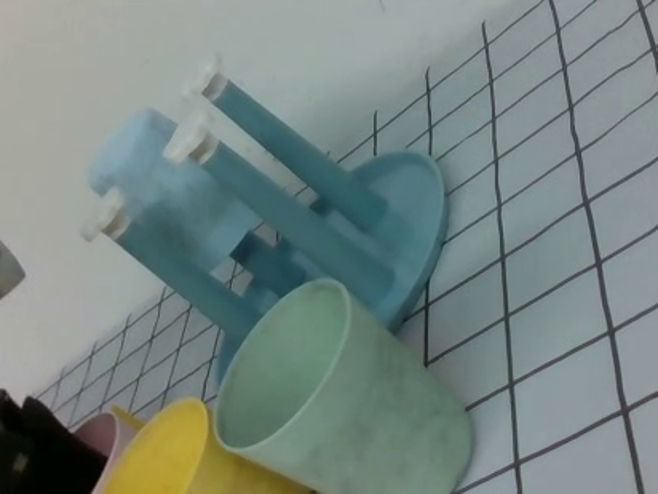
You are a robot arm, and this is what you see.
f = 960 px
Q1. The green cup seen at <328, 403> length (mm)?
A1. I'd put the green cup seen at <328, 403> at 98 mm.

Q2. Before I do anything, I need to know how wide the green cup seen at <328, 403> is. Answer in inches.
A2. 2.4 in or so.

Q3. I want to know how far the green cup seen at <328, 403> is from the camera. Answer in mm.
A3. Approximately 326 mm.

